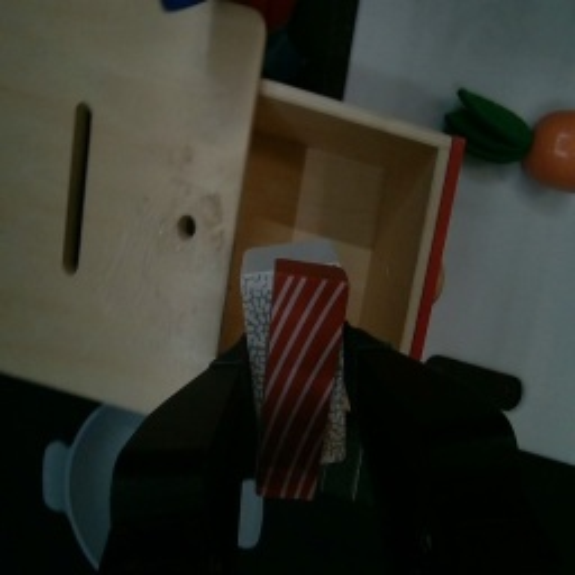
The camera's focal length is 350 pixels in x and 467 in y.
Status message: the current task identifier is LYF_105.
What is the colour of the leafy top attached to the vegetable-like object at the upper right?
The leafy top is dark green.
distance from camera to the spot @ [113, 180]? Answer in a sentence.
In this image, the depth of the spot @ [113, 180] is roughly 7.5 inches.
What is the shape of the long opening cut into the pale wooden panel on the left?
A narrow, rounded slot
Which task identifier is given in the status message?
The task identifier given is LYF_105.
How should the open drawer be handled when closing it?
Push its front panel gently and evenly, keeping the gripper and any held items clear of the edges.
